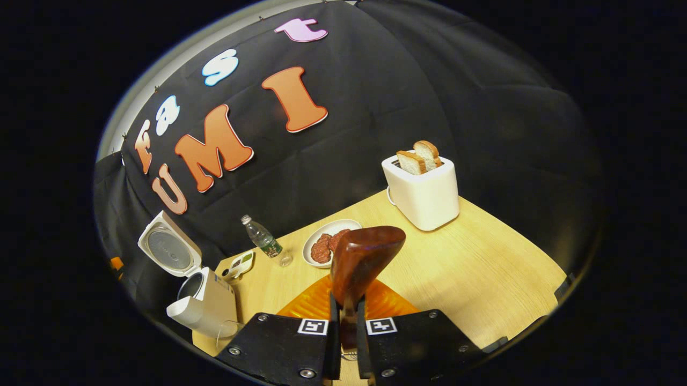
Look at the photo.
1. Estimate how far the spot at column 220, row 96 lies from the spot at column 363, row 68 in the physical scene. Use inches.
Approximately 22.4 inches.
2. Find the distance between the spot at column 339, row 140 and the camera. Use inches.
Roughly 23.2 inches.
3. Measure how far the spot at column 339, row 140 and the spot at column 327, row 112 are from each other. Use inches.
Looks like 4.9 inches.
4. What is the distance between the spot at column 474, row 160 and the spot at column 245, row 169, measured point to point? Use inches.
Approximately 36.1 inches.
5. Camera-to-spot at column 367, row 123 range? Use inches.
The depth is 22.6 inches.
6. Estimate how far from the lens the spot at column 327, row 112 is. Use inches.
About 21.3 inches from the camera.
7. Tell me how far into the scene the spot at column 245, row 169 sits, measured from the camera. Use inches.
Maybe 22.7 inches.
